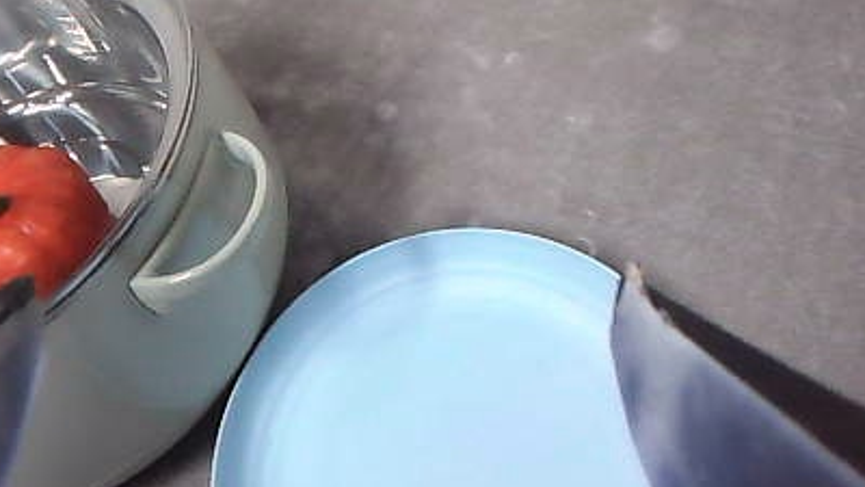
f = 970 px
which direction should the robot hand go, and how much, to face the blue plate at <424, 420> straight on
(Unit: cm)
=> right by 4.1 centimeters / down by 19.8 centimeters
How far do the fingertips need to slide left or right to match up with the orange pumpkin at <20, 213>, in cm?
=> left by 12.7 centimeters
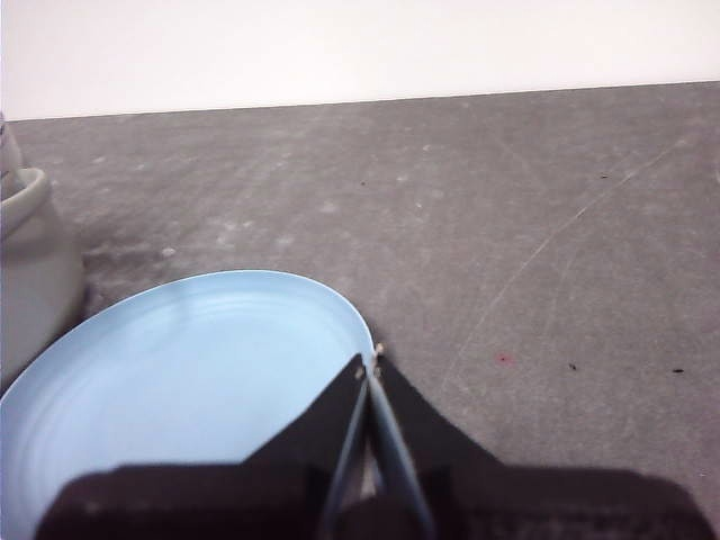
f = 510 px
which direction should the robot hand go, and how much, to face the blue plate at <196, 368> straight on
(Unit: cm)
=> left by 10.4 centimeters / down by 9.6 centimeters
